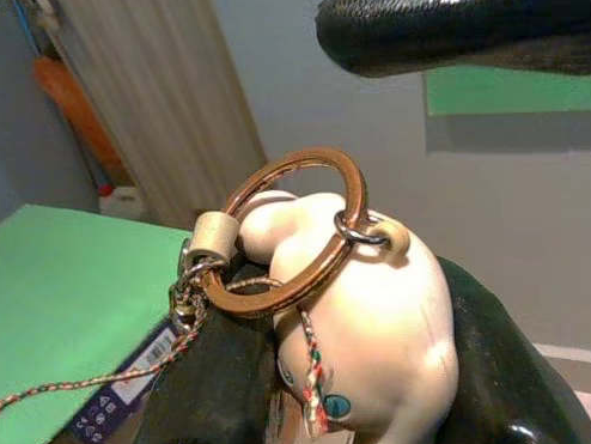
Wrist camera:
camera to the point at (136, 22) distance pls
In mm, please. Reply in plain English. About 917 millimeters.
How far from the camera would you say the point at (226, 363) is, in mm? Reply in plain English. The depth is 64 millimeters.
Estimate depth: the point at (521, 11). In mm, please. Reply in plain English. Its depth is about 70 millimeters.
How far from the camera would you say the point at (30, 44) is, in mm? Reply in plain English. It's about 1213 millimeters away.
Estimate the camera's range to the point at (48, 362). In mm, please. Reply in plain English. Around 497 millimeters.
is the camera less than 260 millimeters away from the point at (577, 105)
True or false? false
